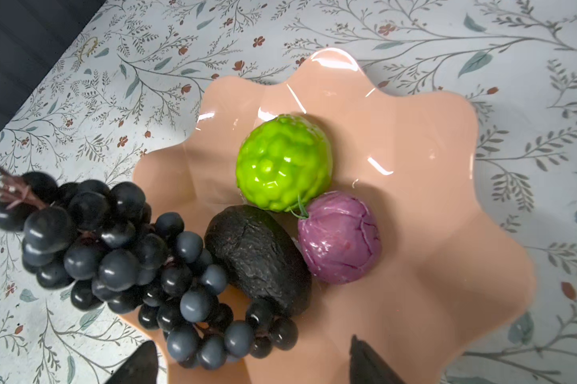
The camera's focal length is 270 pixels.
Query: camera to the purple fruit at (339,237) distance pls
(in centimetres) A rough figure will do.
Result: Approximately 16 cm.
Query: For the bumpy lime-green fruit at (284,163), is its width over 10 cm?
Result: no
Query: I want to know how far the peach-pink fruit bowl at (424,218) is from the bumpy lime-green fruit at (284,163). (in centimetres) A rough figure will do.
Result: I get 10 cm.
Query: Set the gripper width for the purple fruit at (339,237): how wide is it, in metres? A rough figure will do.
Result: About 0.05 m, judging by the image.
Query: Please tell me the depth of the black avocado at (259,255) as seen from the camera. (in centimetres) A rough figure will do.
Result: It's about 18 cm away.
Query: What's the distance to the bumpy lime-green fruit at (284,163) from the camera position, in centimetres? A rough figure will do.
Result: About 17 cm.
